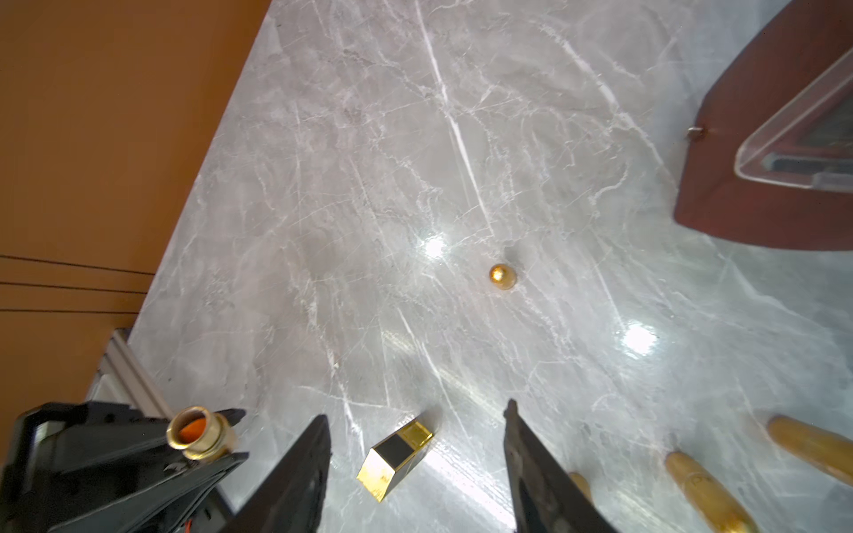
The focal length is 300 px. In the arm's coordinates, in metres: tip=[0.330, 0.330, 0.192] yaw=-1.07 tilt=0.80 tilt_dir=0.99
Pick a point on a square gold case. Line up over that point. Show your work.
Square gold case: pixel (397, 461)
Going straight down, the gripper lands at: (510, 371)
Gap right in the image ≈ -0.069 m
Gap up in the image ≈ -0.053 m
Image right, in the arm's axes = (cos(yaw), sin(yaw)) = (cos(-1.07), sin(-1.07)) = (0.480, -0.877)
Image up, in the arm's axes = (-sin(yaw), cos(yaw)) = (0.877, 0.480)
Move = gap right × image right + gap up × image up = -0.069 × (0.480, -0.877) + (-0.053) × (0.877, 0.480) = (-0.080, 0.035) m
New position = tip + move = (0.330, 0.330) + (-0.080, 0.035) = (0.250, 0.365) m
Length of the move = √((-0.080)² + 0.035²) = 0.087 m
Lined up before the move (within 0.02 m)? 0.087 ≥ 0.02, so no
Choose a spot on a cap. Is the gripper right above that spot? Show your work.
Cap: pixel (501, 275)
Going straight down, the gripper lands at: (510, 371)
Gap right in the image ≈ 0.003 m
Gap up in the image ≈ 0.069 m
Image right, in the arm's axes = (cos(yaw), sin(yaw)) = (cos(-1.07), sin(-1.07)) = (0.480, -0.877)
Image up, in the arm's axes = (-sin(yaw), cos(yaw)) = (0.877, 0.480)
Move = gap right × image right + gap up × image up = 0.003 × (0.480, -0.877) + 0.069 × (0.877, 0.480) = (0.062, 0.030) m
New position = tip + move = (0.330, 0.330) + (0.062, 0.030) = (0.392, 0.360) m
Length of the move = √(0.062² + 0.030²) = 0.069 m
Lined up (within 0.02 m)? 0.069 ≥ 0.02, so no
